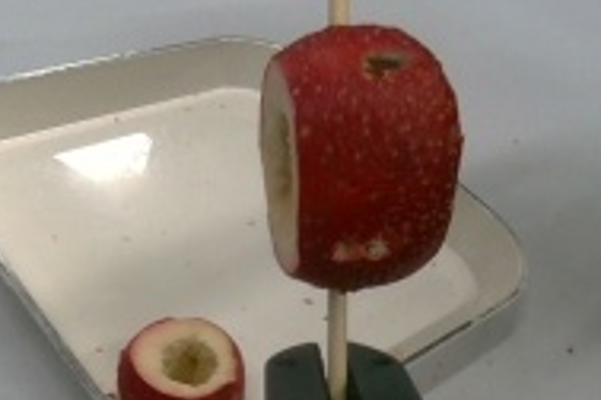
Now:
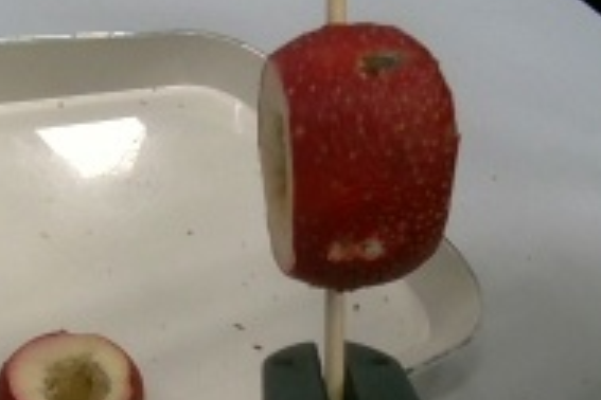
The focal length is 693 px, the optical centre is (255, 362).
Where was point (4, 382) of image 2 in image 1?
[128, 365]
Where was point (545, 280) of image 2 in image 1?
[575, 232]
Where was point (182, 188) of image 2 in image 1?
[237, 183]
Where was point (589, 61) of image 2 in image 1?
[591, 18]
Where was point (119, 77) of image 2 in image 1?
[164, 88]
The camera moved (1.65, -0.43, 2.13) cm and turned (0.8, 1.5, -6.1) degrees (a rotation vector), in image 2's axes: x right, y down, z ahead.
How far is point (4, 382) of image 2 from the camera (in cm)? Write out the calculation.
Same point in image 1: (128, 365)
Lens distortion: small
Without the rotation = (128, 365) rotated by (-0.8, -1.5, 6.1) degrees = (109, 360)
Shift in x = 109 - 4 = 105 px
Pixels from centre = 109 - 255 = -146 px
Depth = (focal length × move right - pixels from centre × move ahead) / shift = (693 × 1.65 - (-146) × 2.13) / 105 = (1143.45 - (-310.98)) / 105 = 1454.43 / 105 = 13.9 cm
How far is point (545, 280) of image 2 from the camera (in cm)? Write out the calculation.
Same point in image 1: (575, 232)
Lens distortion: small
Without the rotation = (575, 232) rotated by (-0.8, -1.5, 6.1) degrees = (564, 277)
Shift in x = 564 - 545 = 19 px
Pixels from centre = 564 - 255 = 309 px
Depth = (focal length × move right - pixels from centre × move ahead) / shift = (693 × 1.65 - 309 × 2.13) / 19 = (1143.45 - 658.17) / 19 = 485.28 / 19 = 25.5 cm
